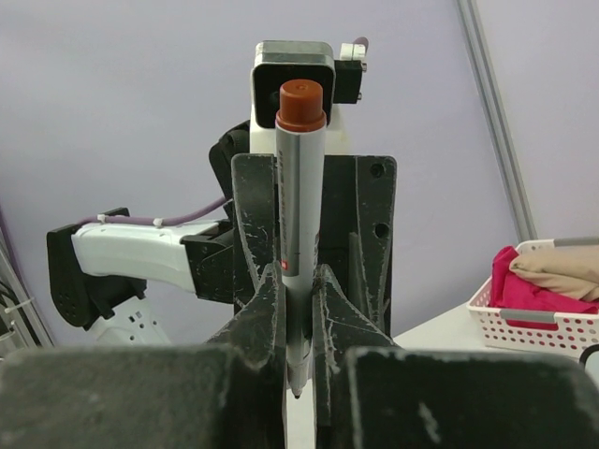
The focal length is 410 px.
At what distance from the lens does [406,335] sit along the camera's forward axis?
836 millimetres

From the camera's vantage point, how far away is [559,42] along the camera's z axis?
710 millimetres

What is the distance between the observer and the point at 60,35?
699mm

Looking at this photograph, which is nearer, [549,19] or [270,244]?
[270,244]

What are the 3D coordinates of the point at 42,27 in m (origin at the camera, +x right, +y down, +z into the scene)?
(-0.437, -0.335, 0.692)

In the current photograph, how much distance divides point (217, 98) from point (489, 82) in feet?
1.919

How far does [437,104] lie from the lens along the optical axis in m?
0.875

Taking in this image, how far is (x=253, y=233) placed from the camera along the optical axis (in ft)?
0.634

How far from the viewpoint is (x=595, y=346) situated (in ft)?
1.098

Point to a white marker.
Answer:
[298,196]

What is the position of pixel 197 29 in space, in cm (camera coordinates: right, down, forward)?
(-18.7, -36.0, 74.7)

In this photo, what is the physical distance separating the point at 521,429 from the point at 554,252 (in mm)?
815

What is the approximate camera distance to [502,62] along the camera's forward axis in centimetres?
83.7

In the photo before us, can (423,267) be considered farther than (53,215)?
Yes

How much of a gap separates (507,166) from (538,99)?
0.166 meters

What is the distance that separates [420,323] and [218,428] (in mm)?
953

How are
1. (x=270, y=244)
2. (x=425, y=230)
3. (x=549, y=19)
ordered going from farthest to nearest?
1. (x=425, y=230)
2. (x=549, y=19)
3. (x=270, y=244)

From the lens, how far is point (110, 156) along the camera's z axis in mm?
734
